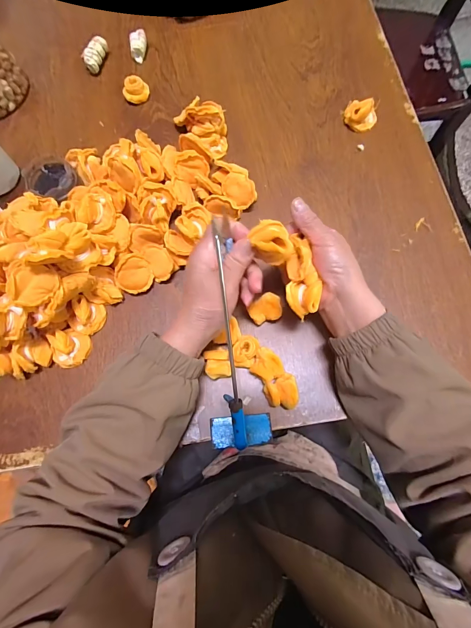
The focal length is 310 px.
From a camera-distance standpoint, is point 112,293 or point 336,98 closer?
point 112,293

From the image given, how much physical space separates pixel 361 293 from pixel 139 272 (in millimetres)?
258

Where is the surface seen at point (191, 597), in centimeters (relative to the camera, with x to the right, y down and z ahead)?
(-2.6, 16.4, 18.0)

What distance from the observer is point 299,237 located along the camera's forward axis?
1.106 ft

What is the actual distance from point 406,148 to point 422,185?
65 millimetres

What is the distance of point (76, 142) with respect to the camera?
47.0cm

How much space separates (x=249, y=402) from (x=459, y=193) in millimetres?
1178

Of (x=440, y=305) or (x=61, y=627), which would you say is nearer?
(x=61, y=627)

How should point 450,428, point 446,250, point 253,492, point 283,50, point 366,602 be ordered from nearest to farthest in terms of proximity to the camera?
1. point 366,602
2. point 253,492
3. point 450,428
4. point 446,250
5. point 283,50

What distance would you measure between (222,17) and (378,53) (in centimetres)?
26.8

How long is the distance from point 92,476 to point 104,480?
12 mm

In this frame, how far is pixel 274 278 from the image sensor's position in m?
0.388

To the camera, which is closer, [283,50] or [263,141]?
[263,141]

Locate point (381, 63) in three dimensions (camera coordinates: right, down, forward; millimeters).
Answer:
(230, -396, 493)

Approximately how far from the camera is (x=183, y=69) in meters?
0.505

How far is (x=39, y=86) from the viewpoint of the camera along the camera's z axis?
1.640 ft

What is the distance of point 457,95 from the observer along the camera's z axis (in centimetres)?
87.7

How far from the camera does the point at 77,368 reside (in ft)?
1.234

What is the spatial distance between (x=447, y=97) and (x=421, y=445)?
1047 mm

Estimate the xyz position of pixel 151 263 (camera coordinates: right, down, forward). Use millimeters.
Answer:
(-106, -64, 396)

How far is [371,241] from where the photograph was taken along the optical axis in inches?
16.17

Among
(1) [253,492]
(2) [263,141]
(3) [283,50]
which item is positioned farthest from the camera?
(3) [283,50]

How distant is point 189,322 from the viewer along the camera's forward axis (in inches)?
11.65
